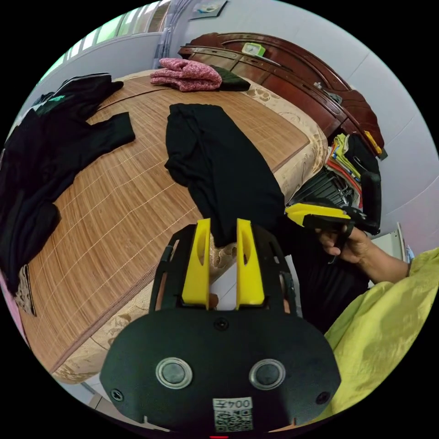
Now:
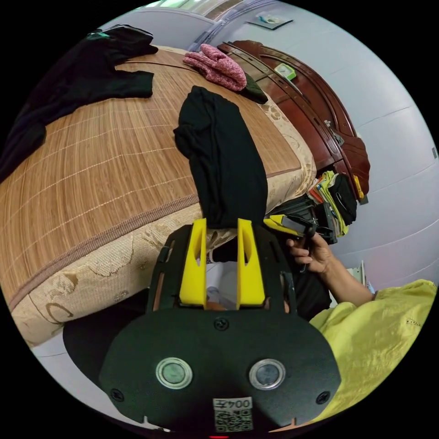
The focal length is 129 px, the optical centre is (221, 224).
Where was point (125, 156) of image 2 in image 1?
[134, 211]
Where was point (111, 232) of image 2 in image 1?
[146, 277]
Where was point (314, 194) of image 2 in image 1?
[332, 164]
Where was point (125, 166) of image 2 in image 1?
[138, 219]
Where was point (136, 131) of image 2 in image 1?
[135, 181]
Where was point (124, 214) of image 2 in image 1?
[151, 260]
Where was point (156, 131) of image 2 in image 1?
[151, 174]
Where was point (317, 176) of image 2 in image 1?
[329, 144]
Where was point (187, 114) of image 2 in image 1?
[172, 141]
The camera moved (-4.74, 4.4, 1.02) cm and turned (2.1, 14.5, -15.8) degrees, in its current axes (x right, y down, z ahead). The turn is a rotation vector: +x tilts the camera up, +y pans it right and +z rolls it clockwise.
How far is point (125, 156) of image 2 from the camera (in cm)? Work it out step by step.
Match in image 1: (134, 211)
Lens distortion: too large to triangulate
Depth by eye: about 17.1 cm
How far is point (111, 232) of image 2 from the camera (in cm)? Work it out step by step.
Match in image 1: (146, 277)
Lens distortion: too large to triangulate
Depth by eye: about 14.0 cm
